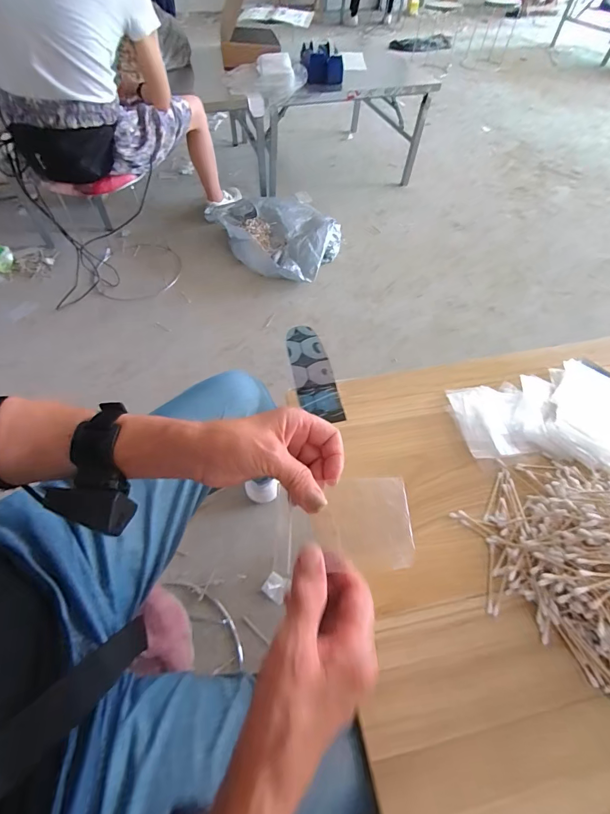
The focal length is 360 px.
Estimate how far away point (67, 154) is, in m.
0.978
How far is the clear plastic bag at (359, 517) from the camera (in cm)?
28.6
